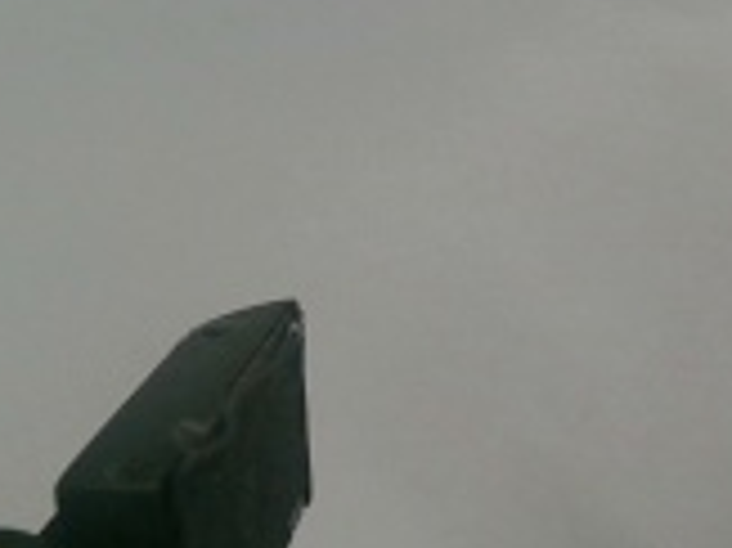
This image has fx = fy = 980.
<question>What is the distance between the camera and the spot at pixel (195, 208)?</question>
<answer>0.220 m</answer>
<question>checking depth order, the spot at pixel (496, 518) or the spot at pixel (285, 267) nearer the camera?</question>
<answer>the spot at pixel (496, 518)</answer>
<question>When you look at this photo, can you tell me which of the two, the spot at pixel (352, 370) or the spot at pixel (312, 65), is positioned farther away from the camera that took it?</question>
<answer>the spot at pixel (312, 65)</answer>
